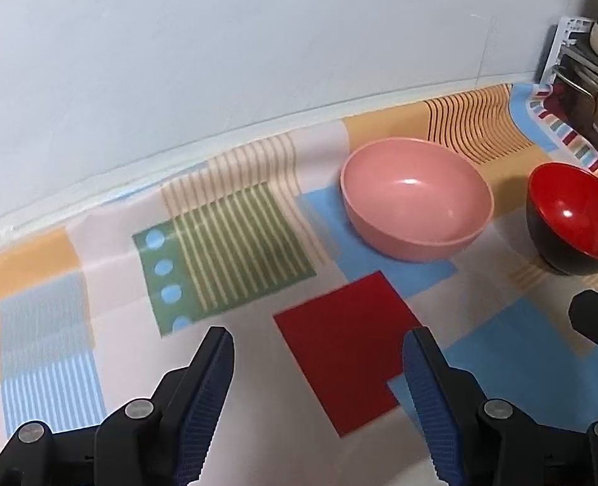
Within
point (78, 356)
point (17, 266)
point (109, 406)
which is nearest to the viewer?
point (109, 406)

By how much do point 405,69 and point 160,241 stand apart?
11.86 inches

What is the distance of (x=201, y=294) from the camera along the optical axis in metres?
0.298

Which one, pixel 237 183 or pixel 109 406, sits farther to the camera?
pixel 237 183

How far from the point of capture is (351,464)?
0.707 ft

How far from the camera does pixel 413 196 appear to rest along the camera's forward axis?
13.64 inches

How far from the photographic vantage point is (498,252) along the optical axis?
32.3 centimetres

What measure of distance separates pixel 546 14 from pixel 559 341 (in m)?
0.440

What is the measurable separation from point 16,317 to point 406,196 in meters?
0.378

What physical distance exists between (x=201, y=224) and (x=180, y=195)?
0.104ft

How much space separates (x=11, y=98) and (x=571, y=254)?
45.2 cm

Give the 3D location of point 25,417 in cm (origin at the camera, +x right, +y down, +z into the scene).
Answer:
(-21.4, 13.5, 22.4)

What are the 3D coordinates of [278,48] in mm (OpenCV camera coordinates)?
(-19, -165, 301)

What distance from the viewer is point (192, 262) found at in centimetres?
31.7

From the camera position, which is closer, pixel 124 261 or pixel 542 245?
pixel 542 245

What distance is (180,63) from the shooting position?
27.3cm

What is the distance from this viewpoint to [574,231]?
311 mm

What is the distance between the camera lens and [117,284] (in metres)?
0.303

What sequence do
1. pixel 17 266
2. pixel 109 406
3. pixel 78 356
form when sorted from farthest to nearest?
pixel 17 266 → pixel 78 356 → pixel 109 406

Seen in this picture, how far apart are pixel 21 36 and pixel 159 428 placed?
0.276 m

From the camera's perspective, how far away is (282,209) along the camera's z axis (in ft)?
1.143

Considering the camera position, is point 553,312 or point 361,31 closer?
point 553,312

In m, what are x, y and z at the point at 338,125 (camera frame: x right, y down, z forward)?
(0.036, -0.111, 0.352)
